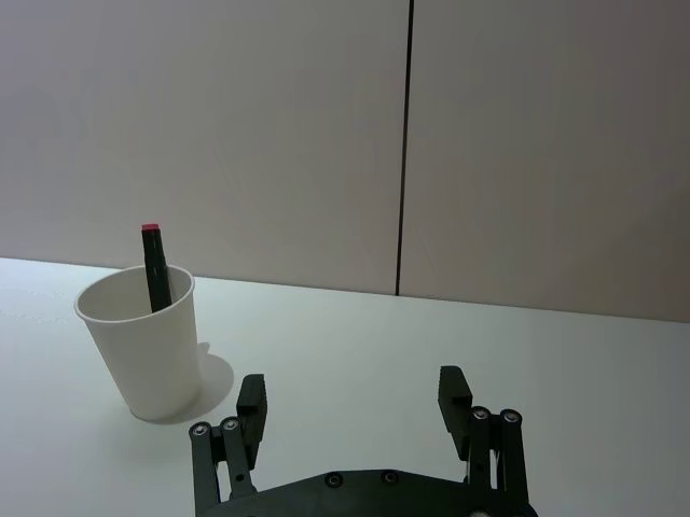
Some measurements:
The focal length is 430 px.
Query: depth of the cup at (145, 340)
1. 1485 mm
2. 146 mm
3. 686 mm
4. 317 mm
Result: 4
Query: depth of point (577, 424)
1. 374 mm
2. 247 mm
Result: 1
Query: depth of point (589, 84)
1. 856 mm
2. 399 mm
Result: 2
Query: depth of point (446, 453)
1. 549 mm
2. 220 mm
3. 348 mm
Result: 3
